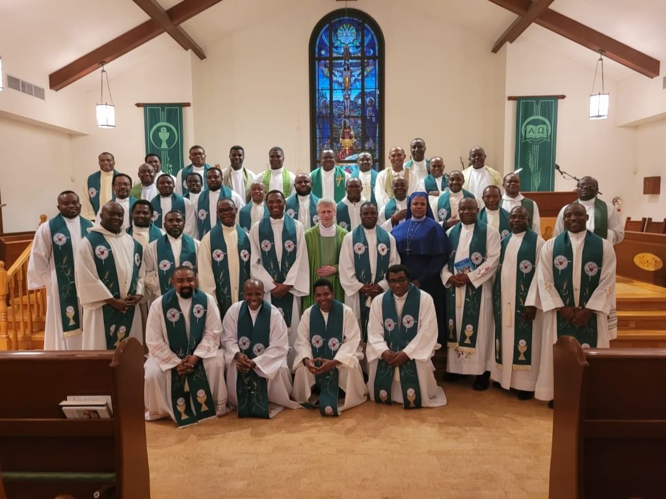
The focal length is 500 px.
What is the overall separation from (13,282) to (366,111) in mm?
8552

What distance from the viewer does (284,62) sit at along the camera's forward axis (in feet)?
39.0

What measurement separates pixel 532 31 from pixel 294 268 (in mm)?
8460

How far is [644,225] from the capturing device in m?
10.0

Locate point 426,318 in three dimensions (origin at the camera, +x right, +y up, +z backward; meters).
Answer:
(0.90, -0.66, -4.78)

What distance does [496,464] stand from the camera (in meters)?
3.57

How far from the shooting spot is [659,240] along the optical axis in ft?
23.2

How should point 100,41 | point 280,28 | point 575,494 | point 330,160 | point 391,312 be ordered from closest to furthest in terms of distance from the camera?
point 575,494 < point 391,312 < point 330,160 < point 100,41 < point 280,28

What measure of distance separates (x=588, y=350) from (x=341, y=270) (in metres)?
3.25

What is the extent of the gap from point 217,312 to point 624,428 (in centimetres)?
342

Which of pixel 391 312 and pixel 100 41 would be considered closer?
pixel 391 312

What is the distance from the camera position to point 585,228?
15.3ft

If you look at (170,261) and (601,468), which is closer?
(601,468)

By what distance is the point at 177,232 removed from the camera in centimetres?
518

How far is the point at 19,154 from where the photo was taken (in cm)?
985

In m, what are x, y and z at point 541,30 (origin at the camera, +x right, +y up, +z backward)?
(4.32, 4.55, -10.38)

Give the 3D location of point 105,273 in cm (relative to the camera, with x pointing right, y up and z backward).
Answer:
(-216, -23, -474)

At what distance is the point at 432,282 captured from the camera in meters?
5.49

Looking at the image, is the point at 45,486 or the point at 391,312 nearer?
the point at 45,486

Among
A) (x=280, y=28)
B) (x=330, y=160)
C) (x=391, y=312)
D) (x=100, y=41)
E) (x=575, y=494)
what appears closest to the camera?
(x=575, y=494)

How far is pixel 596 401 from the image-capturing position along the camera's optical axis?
7.57ft

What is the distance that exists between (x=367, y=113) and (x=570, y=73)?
4.59 m

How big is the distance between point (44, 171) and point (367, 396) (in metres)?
9.28
